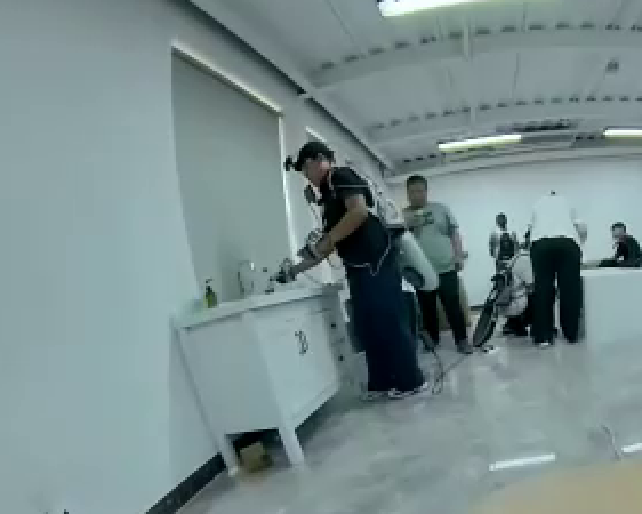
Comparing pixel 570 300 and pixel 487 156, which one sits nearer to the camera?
pixel 570 300

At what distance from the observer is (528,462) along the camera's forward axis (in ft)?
3.025

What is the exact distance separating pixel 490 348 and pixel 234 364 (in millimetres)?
2213

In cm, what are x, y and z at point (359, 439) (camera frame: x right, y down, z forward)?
(14.6, 89.6, 159.3)

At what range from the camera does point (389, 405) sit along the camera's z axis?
6.458 ft

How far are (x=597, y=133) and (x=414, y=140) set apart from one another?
280.4 centimetres

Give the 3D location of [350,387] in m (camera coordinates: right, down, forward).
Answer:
(0.187, 0.977, 2.578)

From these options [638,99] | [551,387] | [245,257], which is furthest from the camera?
[638,99]

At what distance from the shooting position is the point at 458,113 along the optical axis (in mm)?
4696

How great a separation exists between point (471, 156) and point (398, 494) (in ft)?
17.954

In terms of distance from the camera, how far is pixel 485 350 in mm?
2714

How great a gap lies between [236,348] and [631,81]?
195.85 inches

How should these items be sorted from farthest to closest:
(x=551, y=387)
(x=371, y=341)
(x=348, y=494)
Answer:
(x=371, y=341) > (x=551, y=387) > (x=348, y=494)

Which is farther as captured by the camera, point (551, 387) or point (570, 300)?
point (570, 300)

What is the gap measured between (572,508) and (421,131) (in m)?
5.265

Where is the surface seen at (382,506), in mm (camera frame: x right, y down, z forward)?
(151, 827, 972)

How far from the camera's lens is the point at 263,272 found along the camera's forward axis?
9.529ft

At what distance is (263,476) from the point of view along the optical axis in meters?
1.499

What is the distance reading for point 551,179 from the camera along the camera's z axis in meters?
4.786

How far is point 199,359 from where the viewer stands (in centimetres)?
177.2

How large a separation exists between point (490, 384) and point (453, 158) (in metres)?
4.525

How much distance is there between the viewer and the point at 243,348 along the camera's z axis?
1657 millimetres

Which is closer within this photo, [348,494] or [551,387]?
[348,494]
